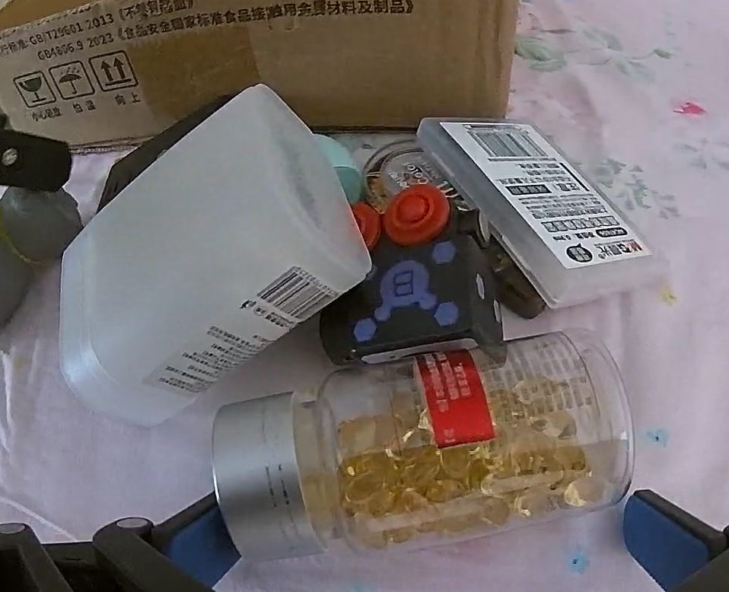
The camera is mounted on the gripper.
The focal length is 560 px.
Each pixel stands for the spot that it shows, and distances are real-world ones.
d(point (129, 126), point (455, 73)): 14.7 centimeters.
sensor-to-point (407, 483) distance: 11.4 centimeters.
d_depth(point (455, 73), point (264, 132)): 6.5 centimeters.
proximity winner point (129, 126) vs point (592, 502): Point (592, 502).
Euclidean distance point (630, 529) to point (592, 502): 1.3 centimeters.
